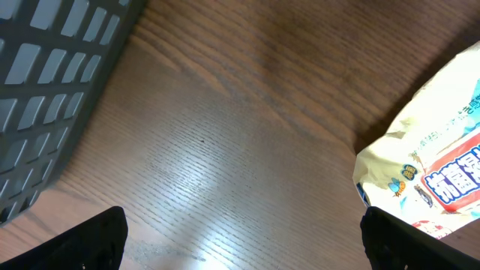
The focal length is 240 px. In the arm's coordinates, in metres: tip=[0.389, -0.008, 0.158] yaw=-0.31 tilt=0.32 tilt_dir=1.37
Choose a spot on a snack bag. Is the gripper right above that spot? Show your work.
Snack bag: at (417, 171)
Spot straight below the gripper: (246, 145)
Offset right in the image ~ 0.155 m
Offset up in the image ~ -0.013 m
Image right, in the arm's axes = (cos(yaw), sin(yaw)) = (cos(-0.31), sin(-0.31)) = (0.952, -0.305)
Image up, in the arm's axes = (-sin(yaw), cos(yaw)) = (0.305, 0.952)
Move = offset right * image right + offset up * image up = 0.155 * (0.952, -0.305) + (-0.013) * (0.305, 0.952) = (0.144, -0.060) m
Goal = tip + move = (0.389, -0.008) + (0.144, -0.060) = (0.533, -0.068) m
Length of the move = sqrt(0.144**2 + (-0.060)**2) = 0.156 m
Lined up (within 0.02 m)? 0.156 >= 0.02, so no
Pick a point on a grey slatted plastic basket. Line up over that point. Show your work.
Grey slatted plastic basket: at (64, 36)
Spot straight below the gripper: (246, 145)
Offset right in the image ~ -0.114 m
Offset up in the image ~ 0.088 m
Image right, in the arm's axes = (cos(yaw), sin(yaw)) = (cos(-0.31), sin(-0.31)) = (0.952, -0.305)
Image up, in the arm's axes = (-sin(yaw), cos(yaw)) = (0.305, 0.952)
Move = offset right * image right + offset up * image up = -0.114 * (0.952, -0.305) + 0.088 * (0.305, 0.952) = (-0.082, 0.119) m
Goal = tip + move = (0.389, -0.008) + (-0.082, 0.119) = (0.307, 0.111) m
Length of the move = sqrt((-0.082)**2 + 0.119**2) = 0.145 m
Lined up before the move (within 0.02 m)? 0.145 >= 0.02, so no
